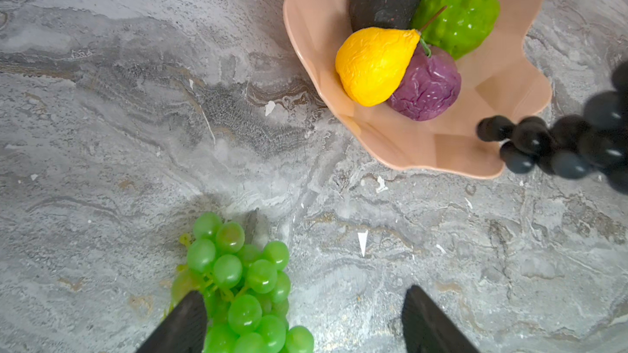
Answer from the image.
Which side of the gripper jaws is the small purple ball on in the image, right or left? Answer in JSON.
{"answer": "right"}

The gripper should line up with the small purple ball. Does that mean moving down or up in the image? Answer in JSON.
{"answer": "up"}

